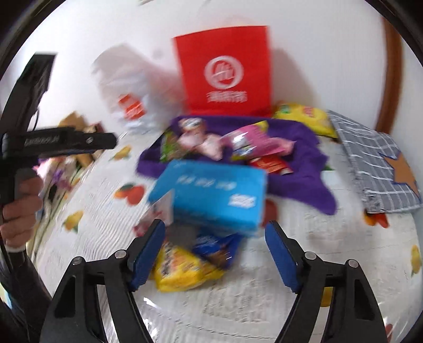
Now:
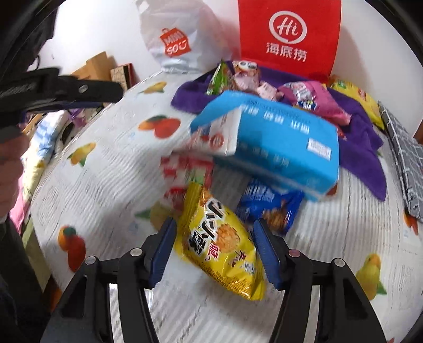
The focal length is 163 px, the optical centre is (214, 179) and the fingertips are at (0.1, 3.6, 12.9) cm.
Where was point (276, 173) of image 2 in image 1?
[215, 224]
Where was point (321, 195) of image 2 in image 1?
[256, 232]
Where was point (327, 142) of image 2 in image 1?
[252, 191]
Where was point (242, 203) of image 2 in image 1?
[194, 249]
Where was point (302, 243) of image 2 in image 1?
[248, 270]
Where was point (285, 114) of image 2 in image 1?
[215, 176]
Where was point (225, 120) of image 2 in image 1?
[164, 200]
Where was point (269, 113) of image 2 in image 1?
[202, 179]
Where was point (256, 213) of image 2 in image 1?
[204, 255]
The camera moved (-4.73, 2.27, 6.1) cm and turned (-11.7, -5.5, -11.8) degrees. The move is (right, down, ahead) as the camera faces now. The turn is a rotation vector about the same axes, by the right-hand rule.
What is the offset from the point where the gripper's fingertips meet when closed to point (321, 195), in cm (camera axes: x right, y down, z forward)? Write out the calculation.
Same point in image 1: (256, 232)
Lens distortion: too large to triangulate
Depth by eye ≈ 13.9 cm
Right of the camera ≈ 10.7 cm
Down from the camera ≈ 1.6 cm
Offset = (right, down, depth) - fingertips = (10.7, 1.6, 13.9) - (0.1, 3.6, 12.9) = (10.6, -2.0, 1.0) cm
If I closed now, would that point be between the fingertips? no
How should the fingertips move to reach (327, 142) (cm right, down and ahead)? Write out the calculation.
Same point in image 1: (252, 191)
Lens distortion: too large to triangulate
Depth by eye ≈ 13.0 cm
Right of the camera ≈ 11.1 cm
Down from the camera ≈ -3.7 cm
Offset = (right, down, depth) - fingertips = (11.1, -3.7, 13.0) - (0.1, 3.6, 12.9) = (11.0, -7.3, 0.1) cm
If I closed now, would that point be between the fingertips? no
